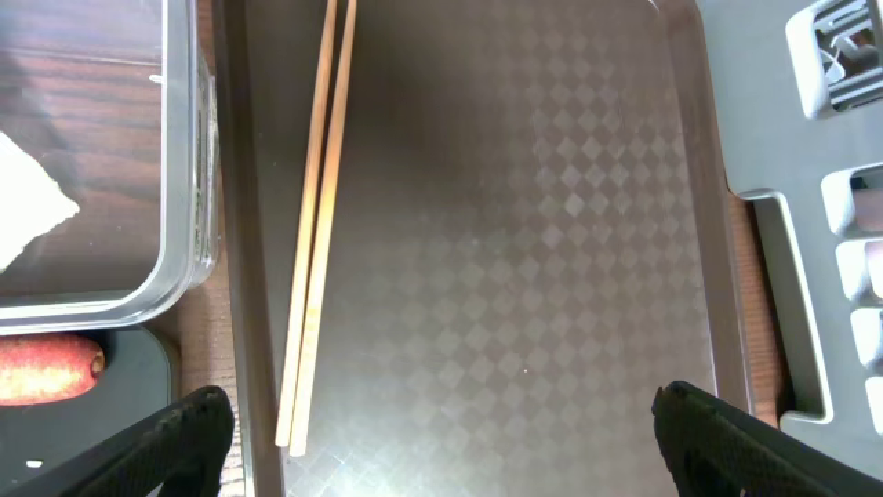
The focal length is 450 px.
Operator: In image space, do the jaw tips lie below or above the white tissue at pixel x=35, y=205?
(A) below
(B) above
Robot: A
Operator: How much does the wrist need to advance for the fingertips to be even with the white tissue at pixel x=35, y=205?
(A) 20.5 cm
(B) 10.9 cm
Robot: B
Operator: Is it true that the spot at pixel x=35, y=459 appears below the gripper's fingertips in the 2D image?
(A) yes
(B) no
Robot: A
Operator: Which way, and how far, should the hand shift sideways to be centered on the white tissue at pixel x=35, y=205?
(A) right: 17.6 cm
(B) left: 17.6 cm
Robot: B
